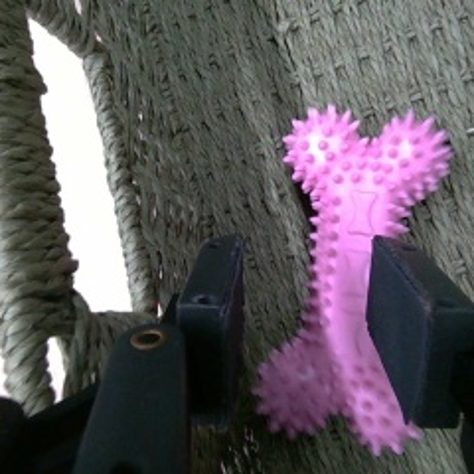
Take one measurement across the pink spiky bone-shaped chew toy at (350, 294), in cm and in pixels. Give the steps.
Real span ≈ 9.7 cm
Endpoints: (336, 412), (369, 140)
Span in pixels = √((369 − 336)² + (412 − 140)²) = 274 px
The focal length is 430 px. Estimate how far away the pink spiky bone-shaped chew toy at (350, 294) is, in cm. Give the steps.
Depth = focal length × real span / span in pixels = 430 × 9.7 / 274 = 15.2 cm
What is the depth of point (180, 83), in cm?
20.2
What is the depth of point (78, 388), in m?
0.07
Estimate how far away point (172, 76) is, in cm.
20.4
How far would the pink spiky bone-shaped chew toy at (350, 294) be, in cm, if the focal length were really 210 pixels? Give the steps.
Depth = focal length × real span / span in pixels = 210 × 9.7 / 274 = 7.4 cm
